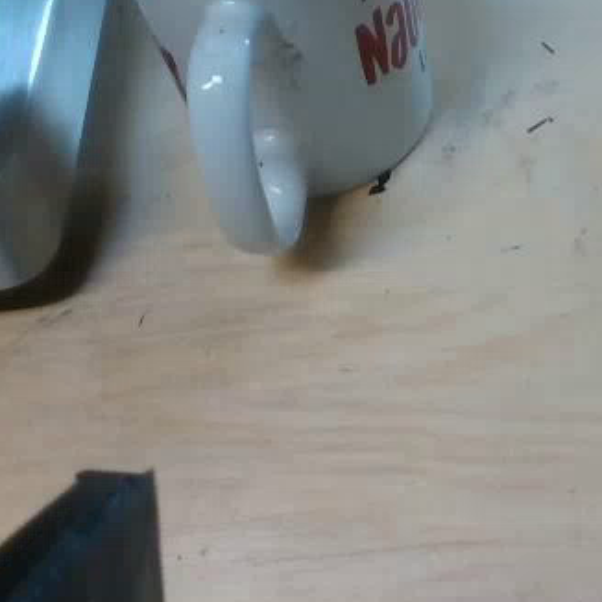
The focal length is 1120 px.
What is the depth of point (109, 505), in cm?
10.1
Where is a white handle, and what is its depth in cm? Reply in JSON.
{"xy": [255, 183], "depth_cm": 30.4}
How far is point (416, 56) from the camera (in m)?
0.360
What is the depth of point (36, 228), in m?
0.338
